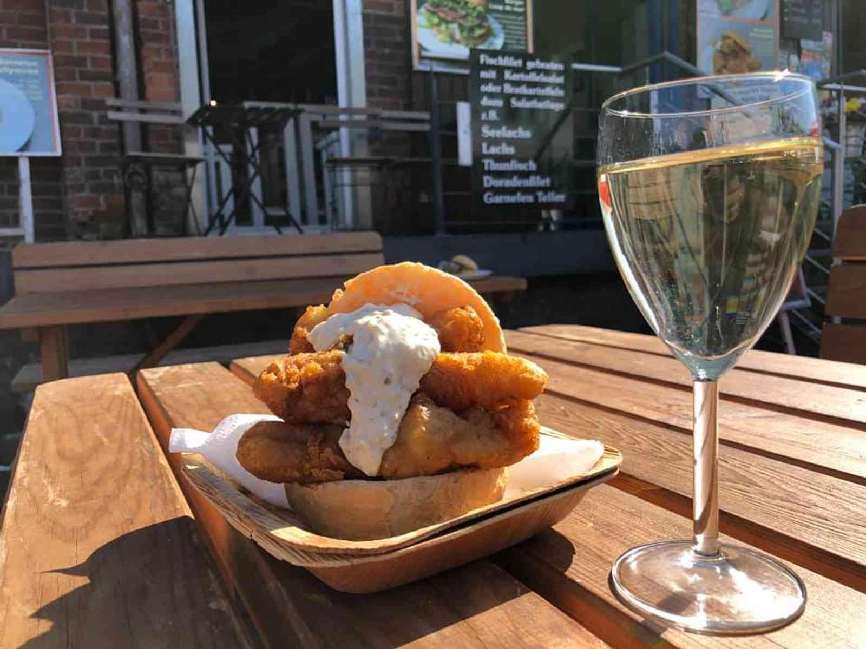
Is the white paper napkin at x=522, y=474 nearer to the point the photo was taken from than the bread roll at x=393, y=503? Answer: nope
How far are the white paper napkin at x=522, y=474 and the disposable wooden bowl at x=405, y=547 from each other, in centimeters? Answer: 10.1 centimeters
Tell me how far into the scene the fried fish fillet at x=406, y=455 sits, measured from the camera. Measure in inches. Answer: 14.6 inches
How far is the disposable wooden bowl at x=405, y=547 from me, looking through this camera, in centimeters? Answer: 33.9 centimeters
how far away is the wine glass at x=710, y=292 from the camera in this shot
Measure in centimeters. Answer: 36.4 centimeters
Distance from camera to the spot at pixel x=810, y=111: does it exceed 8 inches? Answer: yep
